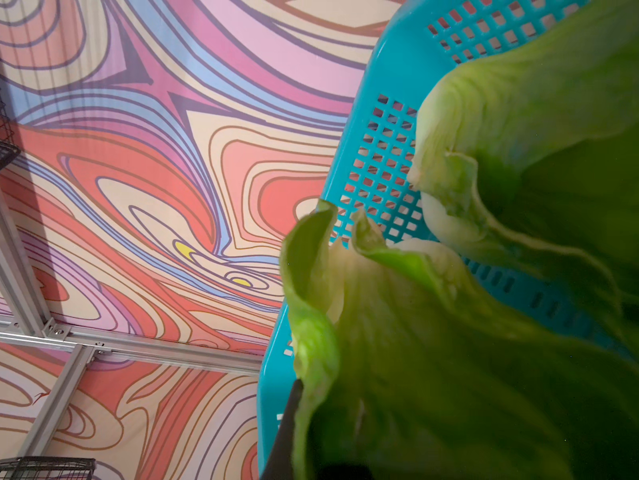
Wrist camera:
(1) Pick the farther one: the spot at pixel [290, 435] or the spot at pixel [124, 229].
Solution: The more distant is the spot at pixel [124, 229].
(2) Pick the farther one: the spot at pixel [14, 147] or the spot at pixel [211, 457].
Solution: The more distant is the spot at pixel [211, 457].
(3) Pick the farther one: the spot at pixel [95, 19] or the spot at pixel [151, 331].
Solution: The more distant is the spot at pixel [151, 331].
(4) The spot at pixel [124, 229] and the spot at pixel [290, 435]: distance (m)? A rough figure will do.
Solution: approx 0.42 m
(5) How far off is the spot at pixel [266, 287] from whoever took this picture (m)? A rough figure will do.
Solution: The spot at pixel [266, 287] sits about 0.48 m away.
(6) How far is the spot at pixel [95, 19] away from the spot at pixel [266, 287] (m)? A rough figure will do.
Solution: ~0.37 m
